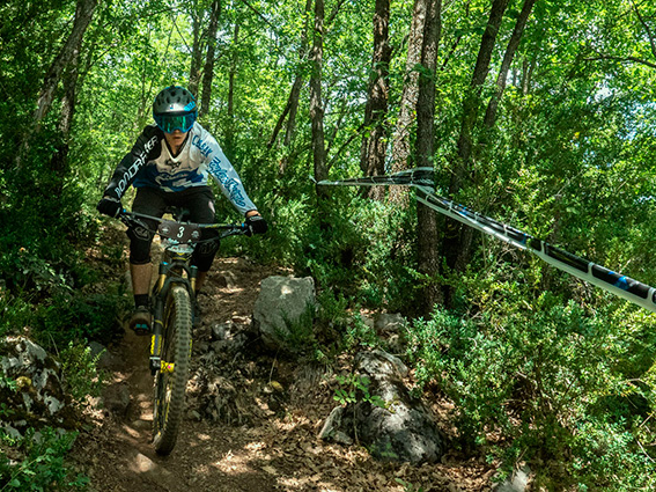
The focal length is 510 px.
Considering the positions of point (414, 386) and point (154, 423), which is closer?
point (154, 423)

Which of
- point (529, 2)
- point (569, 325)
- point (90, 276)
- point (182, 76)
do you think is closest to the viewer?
point (569, 325)

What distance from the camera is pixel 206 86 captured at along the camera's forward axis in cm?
1486

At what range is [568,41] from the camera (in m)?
13.3

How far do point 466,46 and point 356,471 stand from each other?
13976 mm

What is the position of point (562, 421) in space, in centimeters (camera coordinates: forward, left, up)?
(442, -203, -152)

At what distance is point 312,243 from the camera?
321 inches

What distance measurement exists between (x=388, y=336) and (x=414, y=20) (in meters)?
5.01

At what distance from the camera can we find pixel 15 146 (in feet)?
17.6

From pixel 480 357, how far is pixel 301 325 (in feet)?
6.56

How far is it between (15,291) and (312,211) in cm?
481

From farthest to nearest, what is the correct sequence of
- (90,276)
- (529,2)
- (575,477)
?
(529,2)
(90,276)
(575,477)

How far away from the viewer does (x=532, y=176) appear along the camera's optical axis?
547 centimetres

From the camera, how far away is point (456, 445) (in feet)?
15.7

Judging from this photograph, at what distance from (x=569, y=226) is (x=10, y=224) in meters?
7.17

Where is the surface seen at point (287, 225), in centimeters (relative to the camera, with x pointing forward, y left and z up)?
(925, 73, 38)

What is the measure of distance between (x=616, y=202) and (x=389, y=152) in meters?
3.98

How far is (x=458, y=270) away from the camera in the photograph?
6.62 metres

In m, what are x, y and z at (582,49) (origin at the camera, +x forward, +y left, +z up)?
(10.26, -5.12, 3.96)

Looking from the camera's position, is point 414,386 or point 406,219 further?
point 406,219

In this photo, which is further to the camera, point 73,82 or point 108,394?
point 73,82

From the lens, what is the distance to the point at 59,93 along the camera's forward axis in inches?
249

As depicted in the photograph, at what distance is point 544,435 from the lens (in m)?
4.24
